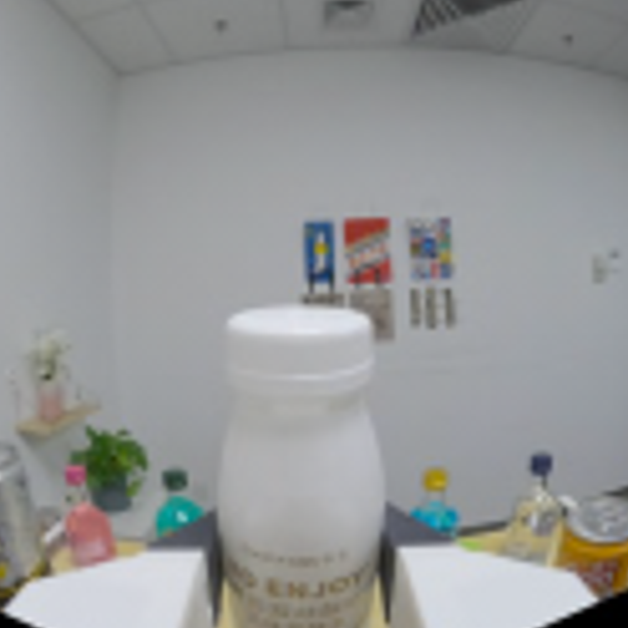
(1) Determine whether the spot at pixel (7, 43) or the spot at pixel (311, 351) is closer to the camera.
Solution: the spot at pixel (311, 351)
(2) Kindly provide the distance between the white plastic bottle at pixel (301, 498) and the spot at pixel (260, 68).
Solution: 2.30 m
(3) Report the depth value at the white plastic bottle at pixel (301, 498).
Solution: 0.09 m
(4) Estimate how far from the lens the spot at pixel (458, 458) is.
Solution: 2.02 m
